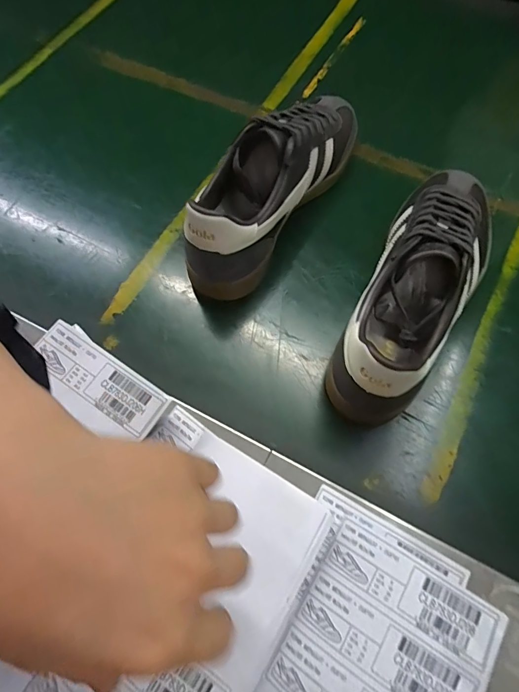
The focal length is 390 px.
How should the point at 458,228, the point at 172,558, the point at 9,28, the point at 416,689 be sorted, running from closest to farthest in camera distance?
the point at 172,558 → the point at 416,689 → the point at 458,228 → the point at 9,28

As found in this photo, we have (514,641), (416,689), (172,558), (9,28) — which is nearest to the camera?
(172,558)

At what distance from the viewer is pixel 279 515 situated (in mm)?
279

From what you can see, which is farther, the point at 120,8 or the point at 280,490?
the point at 120,8

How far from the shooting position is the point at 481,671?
9.75 inches

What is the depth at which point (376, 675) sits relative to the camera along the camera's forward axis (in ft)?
0.820

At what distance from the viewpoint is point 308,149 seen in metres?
0.376

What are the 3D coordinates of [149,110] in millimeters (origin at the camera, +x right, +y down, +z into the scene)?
(-156, -335, 555)

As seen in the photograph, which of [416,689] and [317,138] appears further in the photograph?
[317,138]

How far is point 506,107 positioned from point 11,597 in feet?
2.811

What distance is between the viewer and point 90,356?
1.045 feet

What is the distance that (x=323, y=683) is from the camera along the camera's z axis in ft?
0.824

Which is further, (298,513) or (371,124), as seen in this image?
(371,124)

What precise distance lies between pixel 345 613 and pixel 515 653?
0.124 meters

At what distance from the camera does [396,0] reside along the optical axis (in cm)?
61.1

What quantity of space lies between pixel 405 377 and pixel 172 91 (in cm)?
50.0

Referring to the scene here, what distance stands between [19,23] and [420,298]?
0.960 m

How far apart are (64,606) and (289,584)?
189 mm

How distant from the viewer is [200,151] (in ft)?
1.972

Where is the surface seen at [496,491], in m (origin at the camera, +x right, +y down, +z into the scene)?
(0.532, 0.328, 0.876)

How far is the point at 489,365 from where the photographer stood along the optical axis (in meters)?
0.930

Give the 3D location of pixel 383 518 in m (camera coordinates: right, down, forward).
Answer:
(0.096, 0.134, 0.303)

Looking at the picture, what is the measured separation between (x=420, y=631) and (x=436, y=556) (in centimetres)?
5.1
